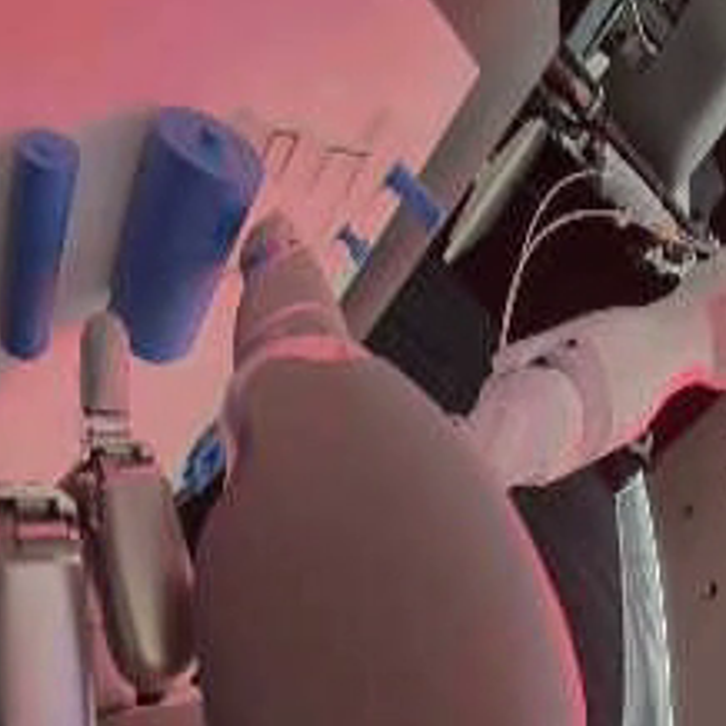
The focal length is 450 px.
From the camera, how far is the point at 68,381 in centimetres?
14.2

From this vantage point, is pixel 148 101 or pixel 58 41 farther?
pixel 148 101

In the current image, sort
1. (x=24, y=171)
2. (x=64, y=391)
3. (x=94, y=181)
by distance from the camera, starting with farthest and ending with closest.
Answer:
1. (x=64, y=391)
2. (x=94, y=181)
3. (x=24, y=171)

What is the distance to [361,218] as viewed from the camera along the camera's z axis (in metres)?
0.33

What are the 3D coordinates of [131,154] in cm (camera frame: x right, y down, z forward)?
(-6.2, -5.0, 11.2)

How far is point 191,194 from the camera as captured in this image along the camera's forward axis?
4.30 inches

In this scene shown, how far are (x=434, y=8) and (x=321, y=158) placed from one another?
0.352ft

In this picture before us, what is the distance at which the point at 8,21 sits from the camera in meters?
0.06

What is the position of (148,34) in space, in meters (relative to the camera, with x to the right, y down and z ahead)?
(-0.047, -0.068, 0.093)

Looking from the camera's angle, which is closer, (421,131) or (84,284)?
(84,284)

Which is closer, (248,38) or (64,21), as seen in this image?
(64,21)

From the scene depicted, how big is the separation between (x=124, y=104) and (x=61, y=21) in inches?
1.16

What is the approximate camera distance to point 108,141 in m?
0.10

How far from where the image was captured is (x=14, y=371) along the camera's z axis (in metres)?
0.11

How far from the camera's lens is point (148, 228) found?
0.377 ft

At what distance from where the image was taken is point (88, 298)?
129 mm

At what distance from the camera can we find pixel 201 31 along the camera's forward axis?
0.353 ft

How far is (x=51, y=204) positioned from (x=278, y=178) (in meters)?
0.10

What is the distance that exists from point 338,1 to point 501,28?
254 mm

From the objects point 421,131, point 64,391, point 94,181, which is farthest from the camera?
point 421,131

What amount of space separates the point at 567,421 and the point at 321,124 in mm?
328

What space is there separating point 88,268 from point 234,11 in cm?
7.8

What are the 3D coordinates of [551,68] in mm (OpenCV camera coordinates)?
(332, -383, 694)
